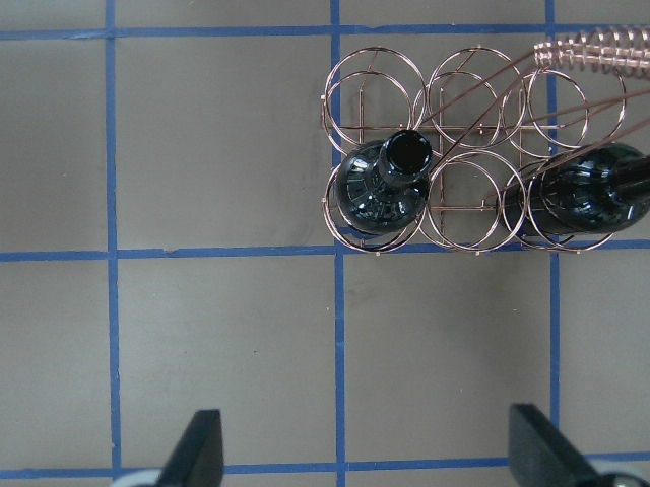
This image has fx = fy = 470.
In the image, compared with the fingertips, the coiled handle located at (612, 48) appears higher.
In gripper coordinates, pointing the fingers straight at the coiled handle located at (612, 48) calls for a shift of 0.10 m to the right and 0.14 m up.
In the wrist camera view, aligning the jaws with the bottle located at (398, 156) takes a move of 0.03 m to the right and 0.10 m up.
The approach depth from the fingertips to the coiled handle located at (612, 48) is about 0.04 m.
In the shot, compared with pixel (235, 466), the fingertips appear higher.
